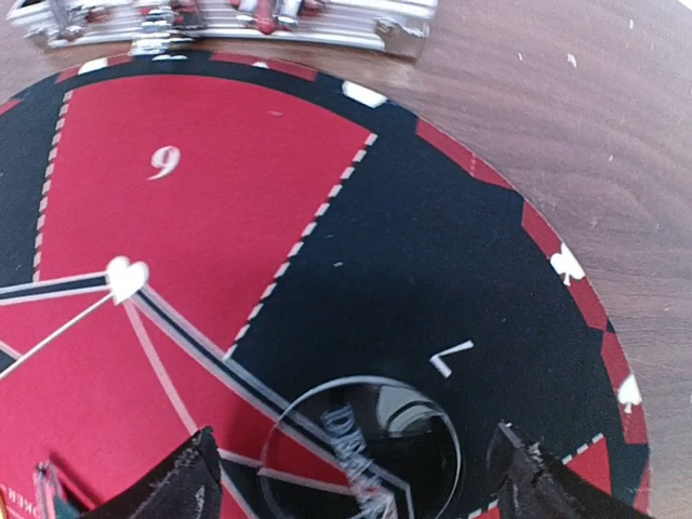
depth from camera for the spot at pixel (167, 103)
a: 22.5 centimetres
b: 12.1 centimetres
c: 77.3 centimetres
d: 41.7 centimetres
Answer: b
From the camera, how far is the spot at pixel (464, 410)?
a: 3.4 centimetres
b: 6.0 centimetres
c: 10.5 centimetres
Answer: c
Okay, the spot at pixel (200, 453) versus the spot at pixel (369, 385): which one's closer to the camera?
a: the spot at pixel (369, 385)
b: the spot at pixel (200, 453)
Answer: b
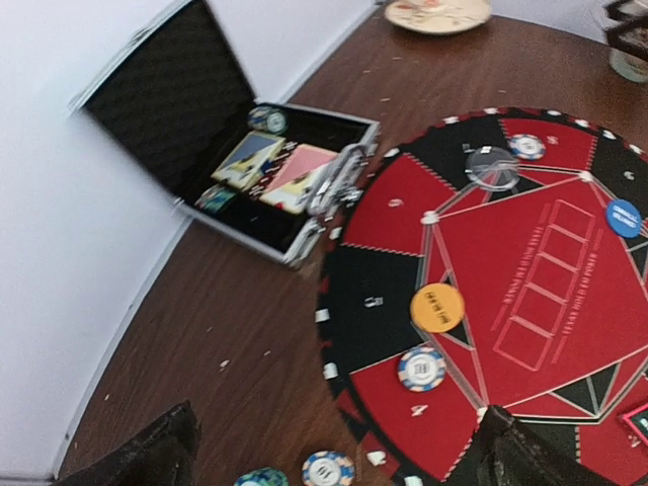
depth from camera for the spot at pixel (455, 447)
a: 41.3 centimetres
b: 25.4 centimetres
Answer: b
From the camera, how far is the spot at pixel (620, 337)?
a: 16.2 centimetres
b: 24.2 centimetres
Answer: b
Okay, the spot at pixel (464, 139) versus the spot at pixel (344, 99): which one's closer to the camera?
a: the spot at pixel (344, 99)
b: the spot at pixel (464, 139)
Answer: b
